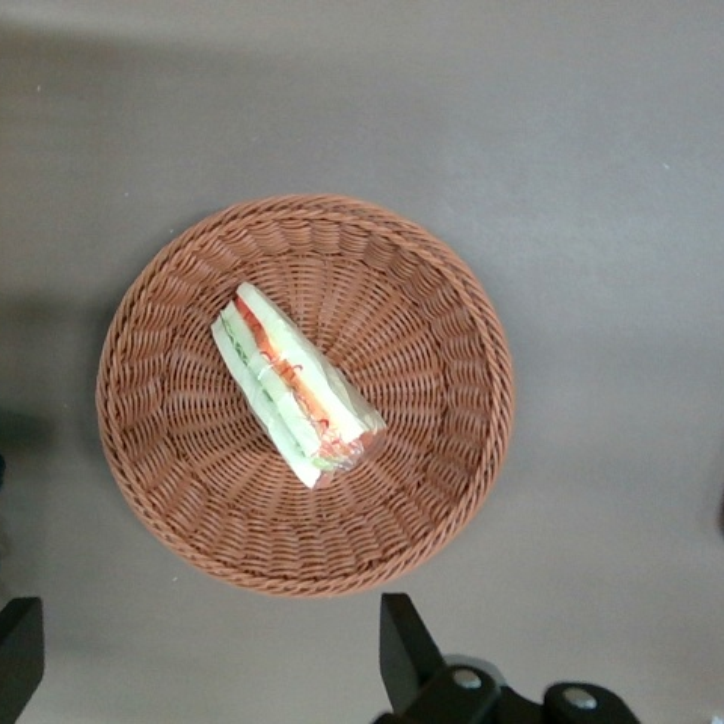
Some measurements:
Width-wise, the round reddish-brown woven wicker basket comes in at 29.1 cm.
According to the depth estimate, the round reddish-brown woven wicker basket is 44.1 cm from the camera.
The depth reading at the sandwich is 36.3 cm.
